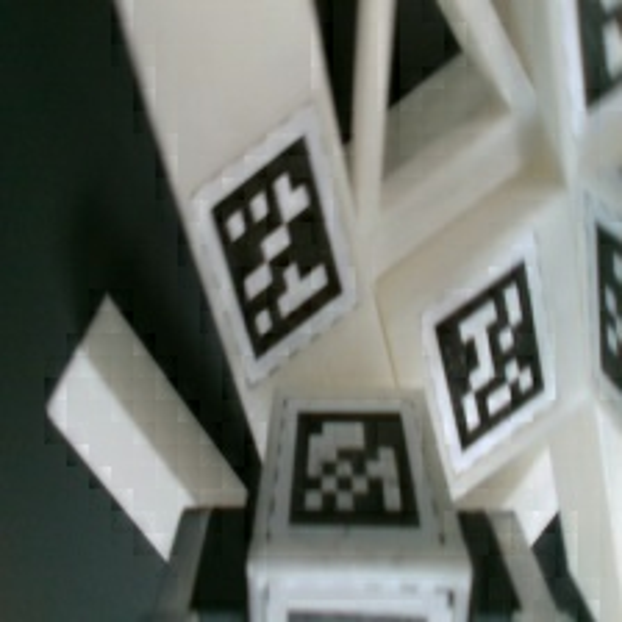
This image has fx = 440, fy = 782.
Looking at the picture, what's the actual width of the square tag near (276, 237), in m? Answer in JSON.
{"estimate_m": 0.025}
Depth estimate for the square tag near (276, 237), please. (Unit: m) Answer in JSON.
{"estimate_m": 0.083}
